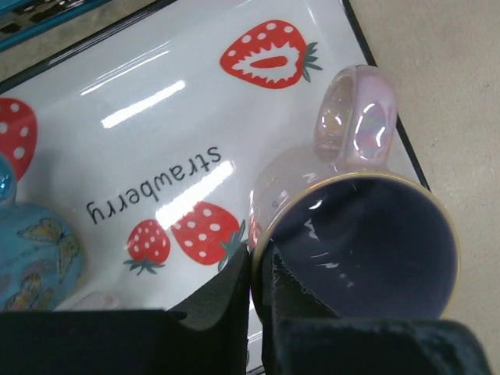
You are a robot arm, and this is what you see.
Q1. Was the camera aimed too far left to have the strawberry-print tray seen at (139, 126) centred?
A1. no

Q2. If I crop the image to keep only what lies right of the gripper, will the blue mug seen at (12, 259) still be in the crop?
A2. no

